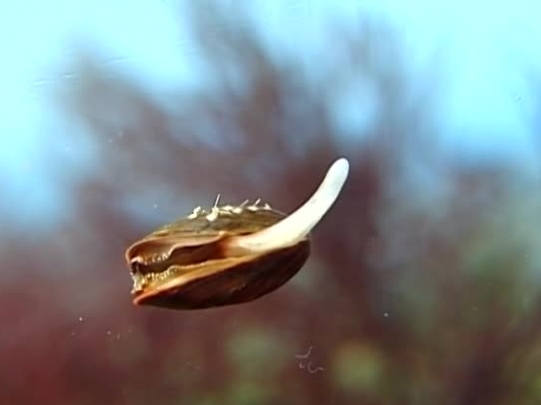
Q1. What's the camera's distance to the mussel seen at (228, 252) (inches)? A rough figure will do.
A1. 6in

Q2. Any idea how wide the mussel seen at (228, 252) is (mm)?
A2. 11mm

